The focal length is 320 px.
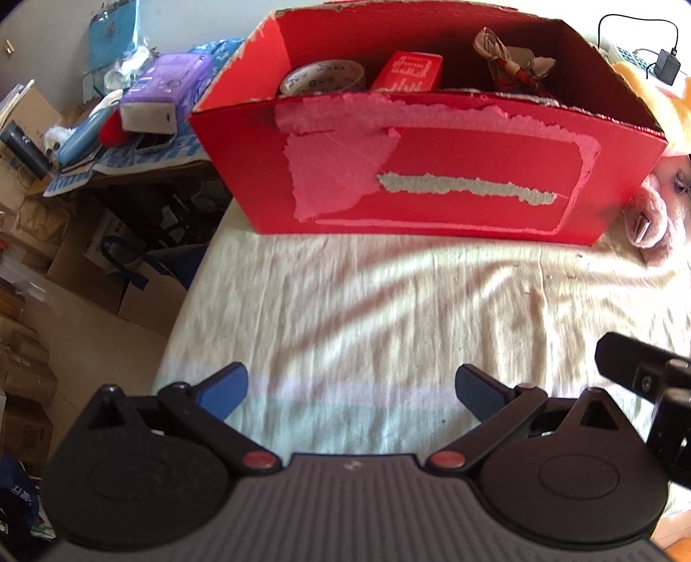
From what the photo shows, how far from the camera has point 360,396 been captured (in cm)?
19.5

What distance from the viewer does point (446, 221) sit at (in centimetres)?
21.6

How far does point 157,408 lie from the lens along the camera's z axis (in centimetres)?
7.8

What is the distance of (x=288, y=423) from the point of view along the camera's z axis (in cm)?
19.3

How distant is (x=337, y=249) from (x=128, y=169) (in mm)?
381

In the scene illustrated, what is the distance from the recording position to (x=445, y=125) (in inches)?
5.52

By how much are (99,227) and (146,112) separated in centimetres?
84.3

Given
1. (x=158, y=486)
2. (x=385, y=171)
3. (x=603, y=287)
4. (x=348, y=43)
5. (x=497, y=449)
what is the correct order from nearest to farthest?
(x=158, y=486) < (x=497, y=449) < (x=385, y=171) < (x=603, y=287) < (x=348, y=43)

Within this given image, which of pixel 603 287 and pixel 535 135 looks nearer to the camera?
pixel 535 135

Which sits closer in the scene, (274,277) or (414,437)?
(414,437)

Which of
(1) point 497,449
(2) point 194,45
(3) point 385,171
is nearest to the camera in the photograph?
(1) point 497,449

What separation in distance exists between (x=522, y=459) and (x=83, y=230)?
123.3 cm

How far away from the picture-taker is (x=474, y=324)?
205 millimetres

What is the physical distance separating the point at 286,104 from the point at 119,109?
364 mm

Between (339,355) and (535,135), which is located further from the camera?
(339,355)

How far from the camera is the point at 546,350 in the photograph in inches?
7.49

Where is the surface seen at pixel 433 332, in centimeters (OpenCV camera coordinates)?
(5.0, 3.0, 20.7)

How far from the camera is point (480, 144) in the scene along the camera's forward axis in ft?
0.486

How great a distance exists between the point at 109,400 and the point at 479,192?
20.8 centimetres

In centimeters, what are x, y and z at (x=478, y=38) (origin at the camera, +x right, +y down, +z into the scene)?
(10.6, -21.5, 20.2)

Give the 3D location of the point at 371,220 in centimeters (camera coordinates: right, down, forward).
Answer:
(1.0, -4.7, 22.5)

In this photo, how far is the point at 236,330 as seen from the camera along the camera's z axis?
224 millimetres

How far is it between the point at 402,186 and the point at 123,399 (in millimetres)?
177
